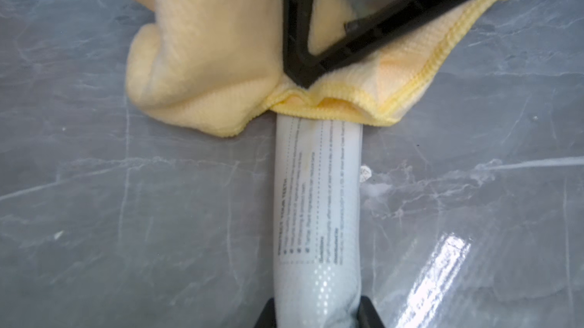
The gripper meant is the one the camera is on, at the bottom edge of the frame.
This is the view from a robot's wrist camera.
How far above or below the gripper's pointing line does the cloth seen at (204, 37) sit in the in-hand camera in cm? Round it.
Just 8 cm up.

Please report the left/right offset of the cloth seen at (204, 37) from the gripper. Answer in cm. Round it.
About 4 cm left, I think.

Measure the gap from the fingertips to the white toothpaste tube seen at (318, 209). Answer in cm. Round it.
It's 4 cm.

